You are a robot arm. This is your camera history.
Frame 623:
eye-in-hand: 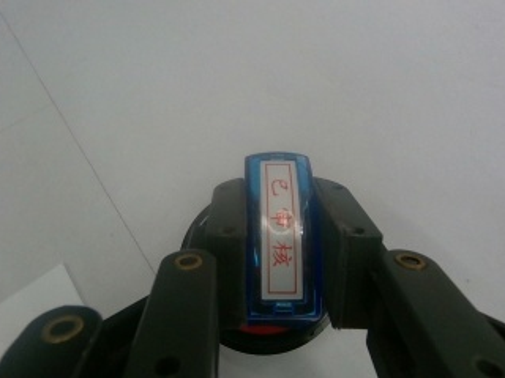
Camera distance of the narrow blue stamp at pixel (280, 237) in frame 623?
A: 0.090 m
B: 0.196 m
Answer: A
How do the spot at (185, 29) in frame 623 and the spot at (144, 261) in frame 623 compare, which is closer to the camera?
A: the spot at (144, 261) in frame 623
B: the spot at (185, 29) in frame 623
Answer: A
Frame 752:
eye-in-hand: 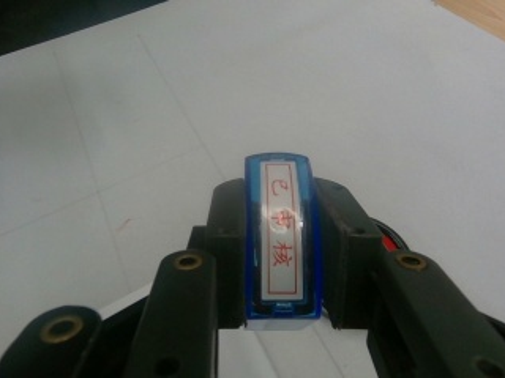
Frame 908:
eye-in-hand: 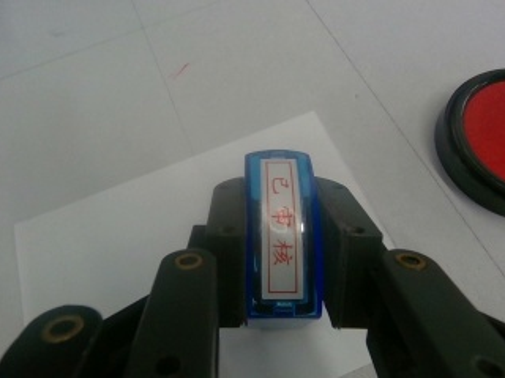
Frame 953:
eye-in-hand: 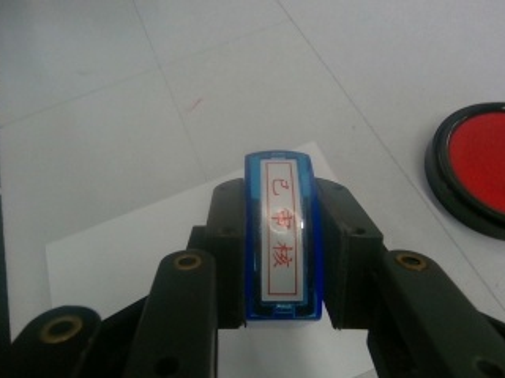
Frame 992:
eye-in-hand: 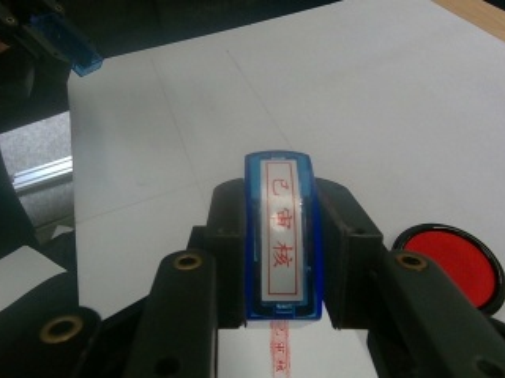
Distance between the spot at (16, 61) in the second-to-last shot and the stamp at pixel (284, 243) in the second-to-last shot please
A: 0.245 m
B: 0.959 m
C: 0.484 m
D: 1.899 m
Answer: A
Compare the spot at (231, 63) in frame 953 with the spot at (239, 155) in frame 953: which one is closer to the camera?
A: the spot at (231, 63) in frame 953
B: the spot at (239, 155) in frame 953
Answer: B
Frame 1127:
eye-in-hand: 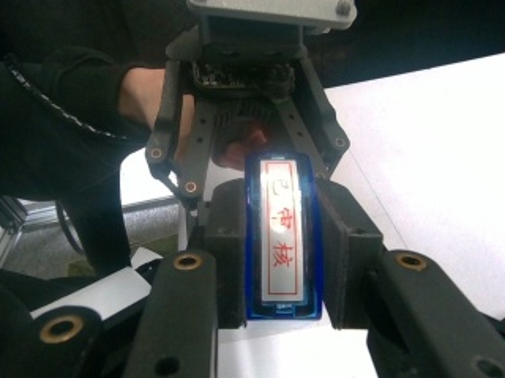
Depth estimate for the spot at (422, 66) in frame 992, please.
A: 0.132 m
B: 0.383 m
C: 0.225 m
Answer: B
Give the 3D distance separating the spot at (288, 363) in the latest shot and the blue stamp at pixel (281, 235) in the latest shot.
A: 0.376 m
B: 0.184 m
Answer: B
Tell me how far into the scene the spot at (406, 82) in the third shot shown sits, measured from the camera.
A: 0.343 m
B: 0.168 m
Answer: B
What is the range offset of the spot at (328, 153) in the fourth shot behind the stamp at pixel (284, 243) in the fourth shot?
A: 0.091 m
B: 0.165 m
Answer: A
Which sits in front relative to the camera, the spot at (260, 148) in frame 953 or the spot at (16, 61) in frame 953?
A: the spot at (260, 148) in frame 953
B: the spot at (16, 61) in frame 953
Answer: A
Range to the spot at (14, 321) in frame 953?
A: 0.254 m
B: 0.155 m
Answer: B
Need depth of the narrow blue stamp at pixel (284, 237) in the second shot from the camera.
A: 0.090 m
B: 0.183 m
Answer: A
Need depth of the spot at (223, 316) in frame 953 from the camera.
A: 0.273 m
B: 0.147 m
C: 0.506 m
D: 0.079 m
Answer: D
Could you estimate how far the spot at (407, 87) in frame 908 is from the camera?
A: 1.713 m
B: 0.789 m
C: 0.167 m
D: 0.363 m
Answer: C
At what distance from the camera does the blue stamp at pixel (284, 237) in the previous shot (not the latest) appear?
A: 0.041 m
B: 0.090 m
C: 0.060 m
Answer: B
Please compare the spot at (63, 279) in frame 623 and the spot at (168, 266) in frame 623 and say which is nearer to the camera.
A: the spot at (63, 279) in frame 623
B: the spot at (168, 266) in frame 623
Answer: B
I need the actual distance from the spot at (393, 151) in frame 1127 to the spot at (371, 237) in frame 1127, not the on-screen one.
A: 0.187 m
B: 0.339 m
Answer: B
